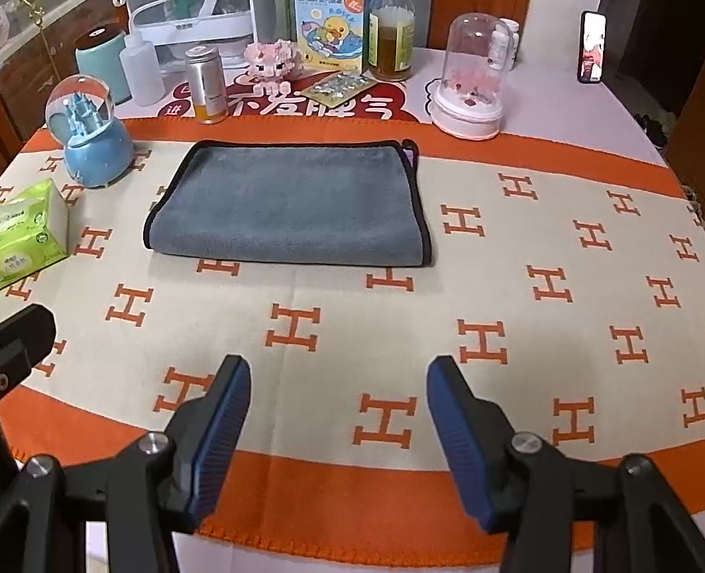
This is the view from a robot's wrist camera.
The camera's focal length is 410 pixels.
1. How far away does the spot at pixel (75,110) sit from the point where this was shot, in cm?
38.8
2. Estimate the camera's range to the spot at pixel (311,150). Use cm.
48.6
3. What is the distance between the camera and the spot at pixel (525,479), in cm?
7.6
